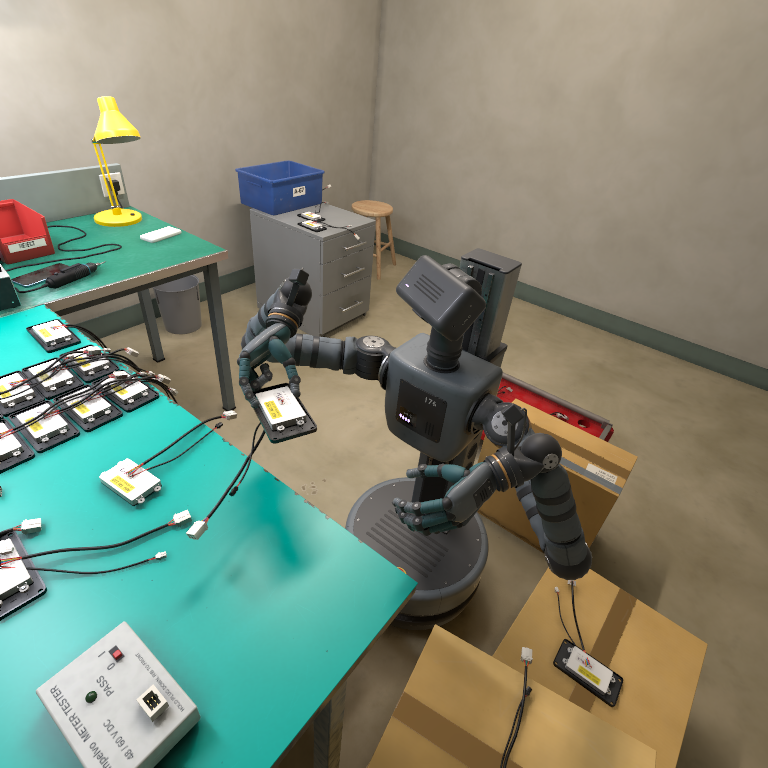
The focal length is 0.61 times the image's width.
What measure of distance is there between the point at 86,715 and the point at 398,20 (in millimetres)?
3736

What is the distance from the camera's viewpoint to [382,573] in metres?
0.77

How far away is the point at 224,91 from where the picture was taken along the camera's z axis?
8.259ft

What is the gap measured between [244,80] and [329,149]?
78.9cm

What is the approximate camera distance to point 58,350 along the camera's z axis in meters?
1.17

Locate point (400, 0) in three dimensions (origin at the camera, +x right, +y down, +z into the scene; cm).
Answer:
(10.4, -241.7, 301.4)

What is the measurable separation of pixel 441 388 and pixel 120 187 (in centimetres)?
173.7

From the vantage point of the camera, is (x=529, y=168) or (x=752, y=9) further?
(x=529, y=168)

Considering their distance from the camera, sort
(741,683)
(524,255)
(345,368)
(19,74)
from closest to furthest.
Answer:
(345,368) → (741,683) → (19,74) → (524,255)

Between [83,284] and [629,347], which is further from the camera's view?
[629,347]

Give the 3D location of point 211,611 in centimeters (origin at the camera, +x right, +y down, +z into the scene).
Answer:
(-25.1, 33.0, 69.5)

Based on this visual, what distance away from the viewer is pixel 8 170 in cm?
194.6

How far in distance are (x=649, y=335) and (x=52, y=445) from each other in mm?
3082

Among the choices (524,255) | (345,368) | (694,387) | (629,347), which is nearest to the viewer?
(345,368)

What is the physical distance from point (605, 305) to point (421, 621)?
2428 mm

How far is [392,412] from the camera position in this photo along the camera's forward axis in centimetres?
113.9

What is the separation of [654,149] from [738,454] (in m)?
1.62

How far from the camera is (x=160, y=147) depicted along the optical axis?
93.72 inches

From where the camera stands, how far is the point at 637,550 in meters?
1.75

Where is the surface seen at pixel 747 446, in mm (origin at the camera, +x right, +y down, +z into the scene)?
(1738, 299, 2286)

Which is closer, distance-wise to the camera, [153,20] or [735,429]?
[153,20]

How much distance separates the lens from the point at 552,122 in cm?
278.3

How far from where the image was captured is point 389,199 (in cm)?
370.6
